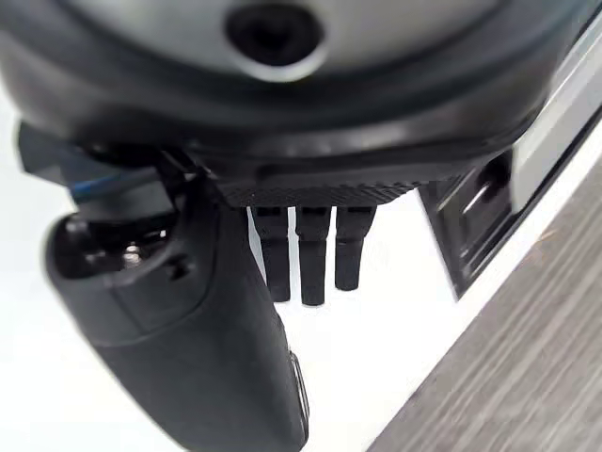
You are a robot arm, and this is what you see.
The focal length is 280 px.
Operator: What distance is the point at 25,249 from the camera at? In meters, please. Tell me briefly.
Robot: The point at 25,249 appears at a camera distance of 0.112 meters.
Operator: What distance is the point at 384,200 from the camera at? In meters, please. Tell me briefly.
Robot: The point at 384,200 appears at a camera distance of 0.088 meters.
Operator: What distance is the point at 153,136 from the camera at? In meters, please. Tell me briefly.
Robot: The point at 153,136 appears at a camera distance of 0.053 meters.
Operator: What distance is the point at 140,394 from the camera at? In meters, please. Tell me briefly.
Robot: The point at 140,394 appears at a camera distance of 0.063 meters.
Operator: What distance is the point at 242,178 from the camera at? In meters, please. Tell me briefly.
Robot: The point at 242,178 appears at a camera distance of 0.062 meters.
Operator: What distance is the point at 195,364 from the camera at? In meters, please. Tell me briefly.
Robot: The point at 195,364 appears at a camera distance of 0.062 meters.
